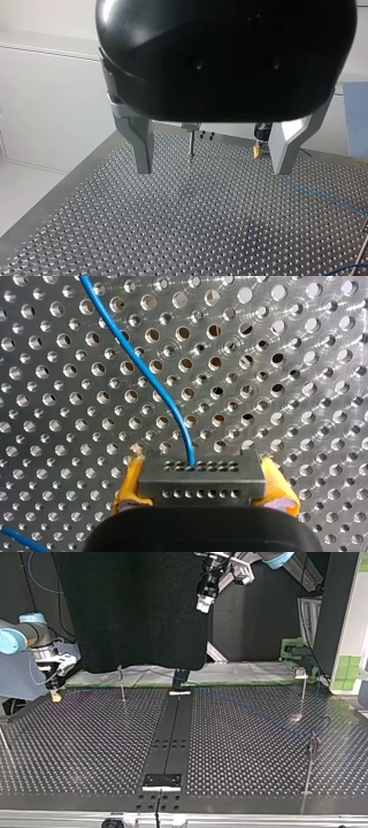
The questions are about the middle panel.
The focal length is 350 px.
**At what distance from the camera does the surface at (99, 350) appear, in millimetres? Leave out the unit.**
235

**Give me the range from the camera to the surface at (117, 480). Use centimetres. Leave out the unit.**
26.8

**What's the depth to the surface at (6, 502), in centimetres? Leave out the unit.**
28.9

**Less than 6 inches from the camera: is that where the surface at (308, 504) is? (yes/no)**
No.

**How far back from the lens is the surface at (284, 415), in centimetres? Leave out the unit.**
23.3

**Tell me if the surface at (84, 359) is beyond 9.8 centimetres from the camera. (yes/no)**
Yes.

